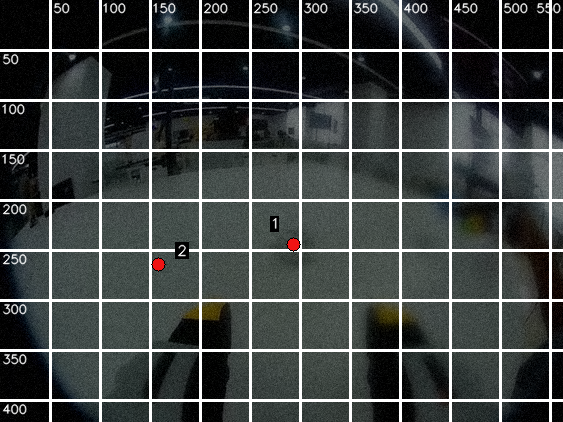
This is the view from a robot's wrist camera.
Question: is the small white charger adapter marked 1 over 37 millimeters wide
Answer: Yes

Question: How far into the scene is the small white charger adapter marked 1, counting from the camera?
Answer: 222 millimeters

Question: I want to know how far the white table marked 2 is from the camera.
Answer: 204 millimeters

